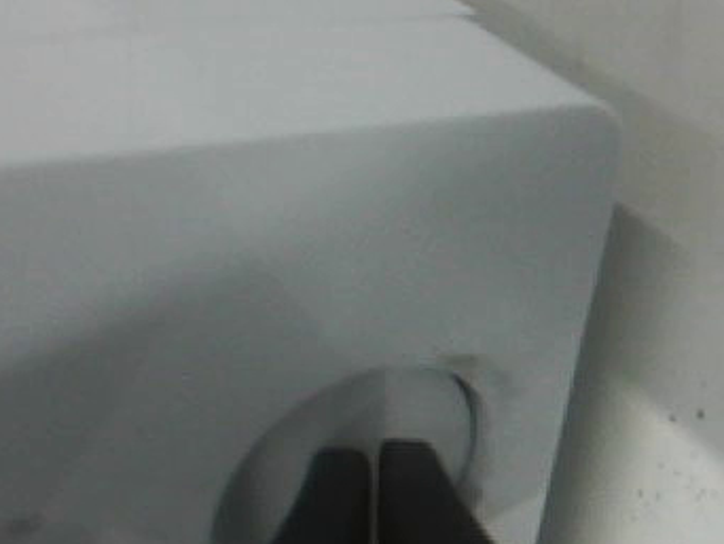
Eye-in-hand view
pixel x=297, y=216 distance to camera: 9.8 centimeters
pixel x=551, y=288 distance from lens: 12.0 centimeters
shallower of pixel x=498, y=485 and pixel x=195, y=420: pixel x=195, y=420
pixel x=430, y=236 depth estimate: 10.7 centimeters
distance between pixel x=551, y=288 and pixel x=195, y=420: 4.3 centimeters
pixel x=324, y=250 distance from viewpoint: 10.1 centimeters
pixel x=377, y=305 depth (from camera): 10.8 centimeters
